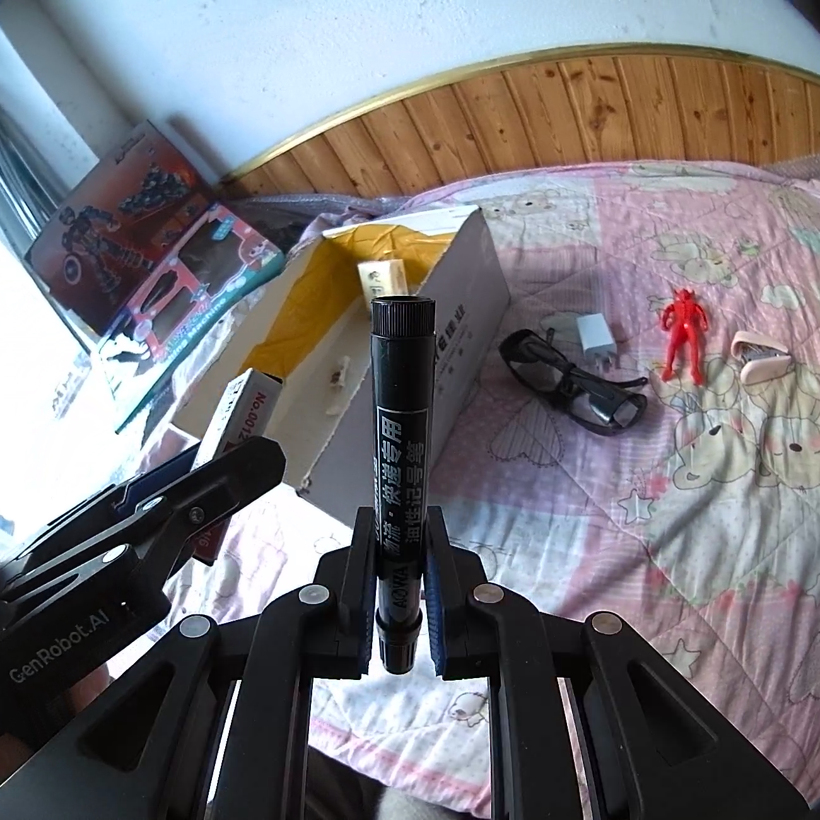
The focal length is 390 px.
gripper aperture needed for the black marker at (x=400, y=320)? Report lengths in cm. about 1.2 centimeters
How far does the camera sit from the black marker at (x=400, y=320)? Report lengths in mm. about 77 millimeters
